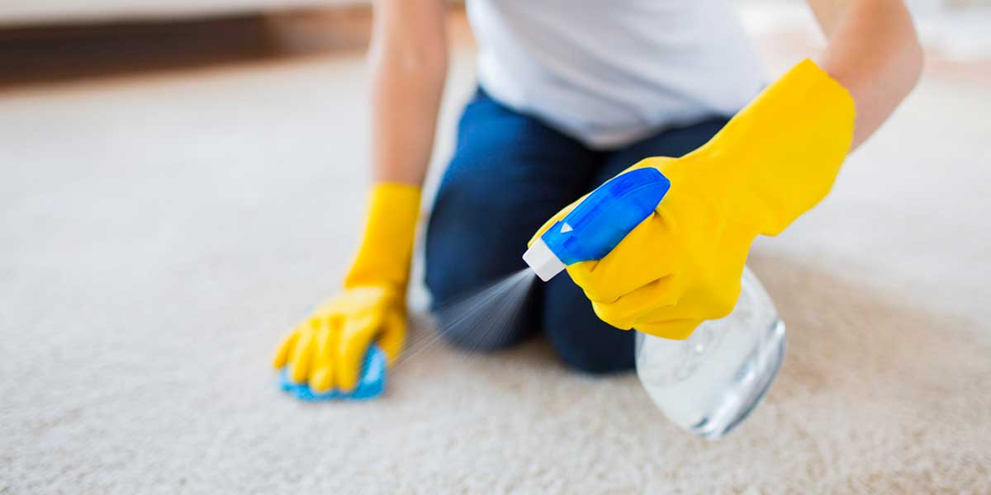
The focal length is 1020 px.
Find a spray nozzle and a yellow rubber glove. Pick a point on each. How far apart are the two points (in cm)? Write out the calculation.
Spray nozzle: pixel (598, 222), depth: about 65.6 cm
Yellow rubber glove: pixel (723, 206), depth: about 71.5 cm
Gap across the image: about 9.5 cm
Depth gap = 71.5 - 65.6 = 5.9 cm
Distance = sqrt(gap across the image^2 + depth gap^2) = sqrt(9.5^2 + 5.9^2) = 11.2 cm
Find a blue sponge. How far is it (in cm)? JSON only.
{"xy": [360, 392], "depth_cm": 90.6}
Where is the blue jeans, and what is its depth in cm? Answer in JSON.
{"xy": [512, 211], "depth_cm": 100.7}
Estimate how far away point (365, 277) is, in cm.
100.5
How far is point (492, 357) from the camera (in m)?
0.970
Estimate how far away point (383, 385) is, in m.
0.914
